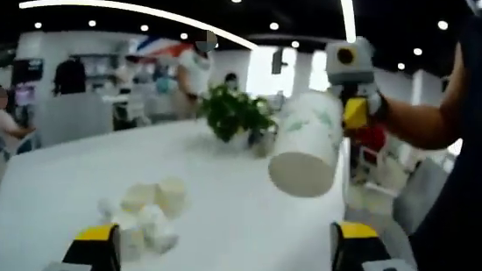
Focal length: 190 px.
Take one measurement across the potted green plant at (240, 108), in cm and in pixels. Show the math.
Actual span ~ 29.6 cm
Opposite edges: (207, 119), (266, 100)
Span in pixels = sqrt((266 - 207)**2 + (119 - 100)**2) = 62 px
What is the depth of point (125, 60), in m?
4.090
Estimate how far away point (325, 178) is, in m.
0.119
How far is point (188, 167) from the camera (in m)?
0.707
